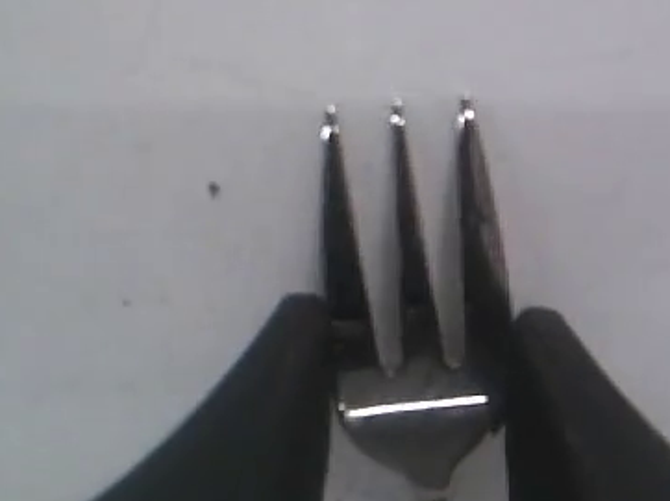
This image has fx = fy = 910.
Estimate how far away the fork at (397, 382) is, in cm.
12.1
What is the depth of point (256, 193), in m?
0.120
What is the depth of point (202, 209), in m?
0.120
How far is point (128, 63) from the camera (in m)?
0.111
